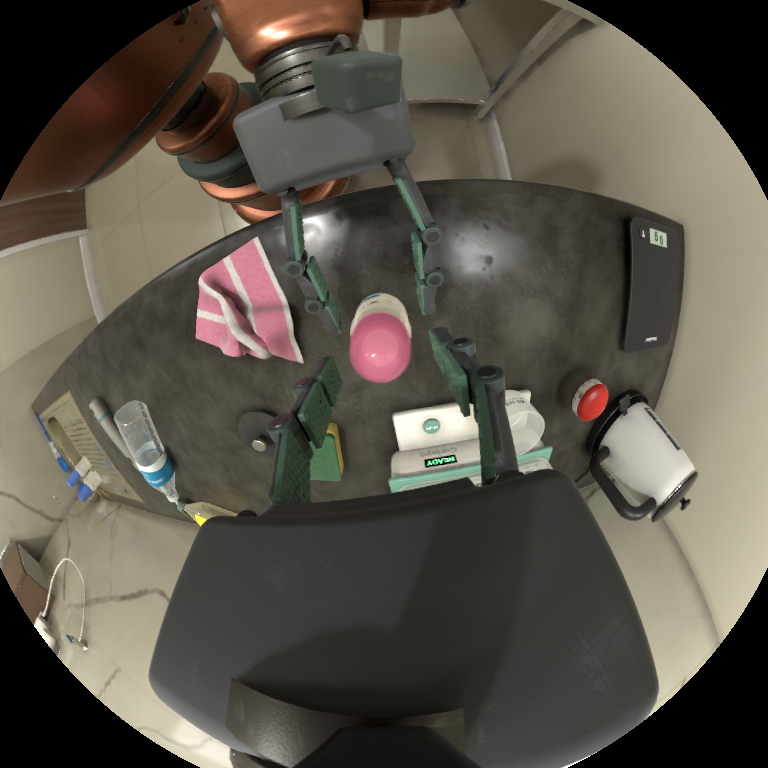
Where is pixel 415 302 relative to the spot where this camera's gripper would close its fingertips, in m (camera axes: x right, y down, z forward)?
(0.036, -0.082, 0.108)

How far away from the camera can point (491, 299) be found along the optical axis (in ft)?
0.900

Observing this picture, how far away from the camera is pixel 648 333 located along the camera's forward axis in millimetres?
262

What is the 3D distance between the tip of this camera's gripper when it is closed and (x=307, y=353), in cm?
17.0

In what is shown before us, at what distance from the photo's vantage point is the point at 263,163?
0.093 metres

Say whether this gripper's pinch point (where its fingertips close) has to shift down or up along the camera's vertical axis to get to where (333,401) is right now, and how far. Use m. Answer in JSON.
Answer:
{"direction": "down", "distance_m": 0.022}

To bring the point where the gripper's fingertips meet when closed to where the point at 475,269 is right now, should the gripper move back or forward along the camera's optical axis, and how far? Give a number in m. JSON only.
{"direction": "forward", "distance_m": 0.088}

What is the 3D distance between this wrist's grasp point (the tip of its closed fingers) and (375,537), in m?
0.136

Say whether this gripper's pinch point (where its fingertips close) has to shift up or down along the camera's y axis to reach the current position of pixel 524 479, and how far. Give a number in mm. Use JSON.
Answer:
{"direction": "down", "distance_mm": 28}

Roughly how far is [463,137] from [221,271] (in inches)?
46.72

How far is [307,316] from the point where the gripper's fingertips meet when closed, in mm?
162

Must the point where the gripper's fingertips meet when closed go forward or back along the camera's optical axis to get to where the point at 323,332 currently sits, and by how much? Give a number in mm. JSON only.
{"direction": "forward", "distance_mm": 125}

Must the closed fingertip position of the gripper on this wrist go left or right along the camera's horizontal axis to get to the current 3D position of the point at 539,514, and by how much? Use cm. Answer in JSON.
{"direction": "right", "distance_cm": 2.6}

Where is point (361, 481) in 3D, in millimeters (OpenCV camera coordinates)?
(-39, 169, 422)

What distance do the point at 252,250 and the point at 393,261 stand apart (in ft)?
0.539

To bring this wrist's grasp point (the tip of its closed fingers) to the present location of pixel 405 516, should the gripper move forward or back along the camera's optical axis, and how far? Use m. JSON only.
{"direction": "back", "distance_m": 0.128}

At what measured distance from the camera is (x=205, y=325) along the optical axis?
283 millimetres

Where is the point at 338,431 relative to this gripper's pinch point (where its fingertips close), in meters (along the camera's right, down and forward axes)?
(-0.067, 0.080, 0.197)

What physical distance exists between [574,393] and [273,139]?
421 millimetres

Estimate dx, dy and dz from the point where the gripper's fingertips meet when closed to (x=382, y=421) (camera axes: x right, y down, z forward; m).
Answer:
(-0.002, 0.063, 0.188)
